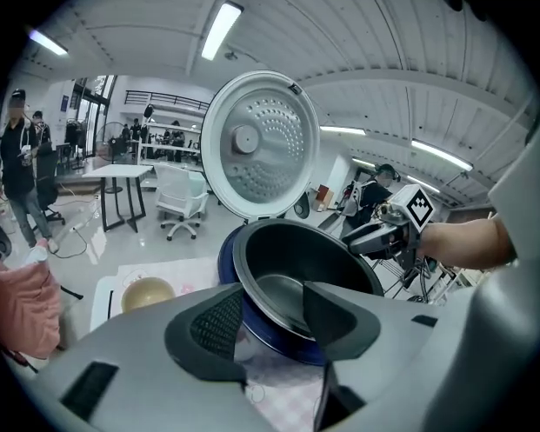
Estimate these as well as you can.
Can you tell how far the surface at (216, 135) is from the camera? 14.9 cm.
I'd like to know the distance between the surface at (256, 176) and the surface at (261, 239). 11.1 cm.
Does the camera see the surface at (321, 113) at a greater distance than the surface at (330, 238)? Yes.
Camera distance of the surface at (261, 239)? 21.8 cm.
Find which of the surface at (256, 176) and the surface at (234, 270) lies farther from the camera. The surface at (256, 176).
